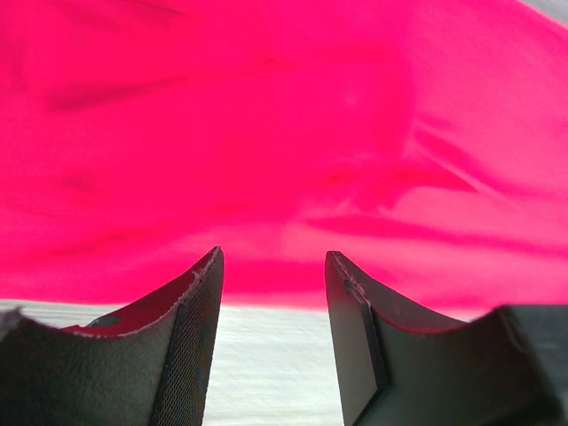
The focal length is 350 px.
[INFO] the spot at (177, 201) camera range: 18.5cm
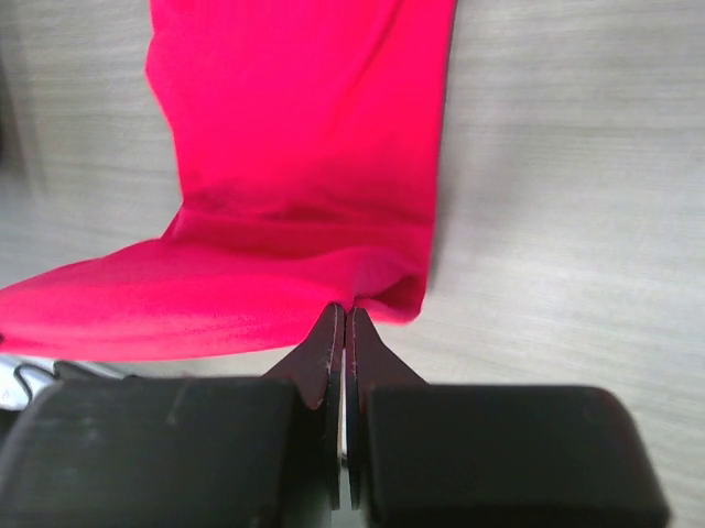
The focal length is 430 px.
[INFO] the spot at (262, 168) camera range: 31.6cm
